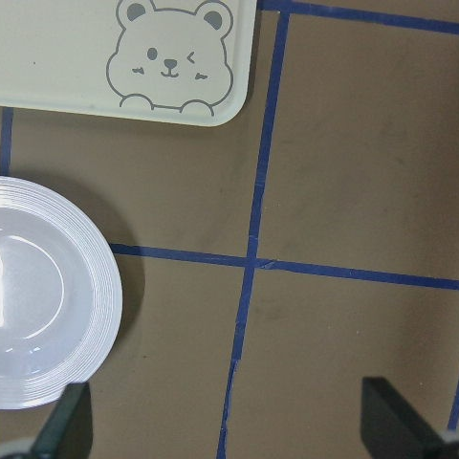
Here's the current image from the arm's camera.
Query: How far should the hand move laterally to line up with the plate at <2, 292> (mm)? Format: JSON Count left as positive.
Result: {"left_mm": 196}
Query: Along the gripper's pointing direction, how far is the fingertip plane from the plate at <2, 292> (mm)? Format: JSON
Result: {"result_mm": 272}
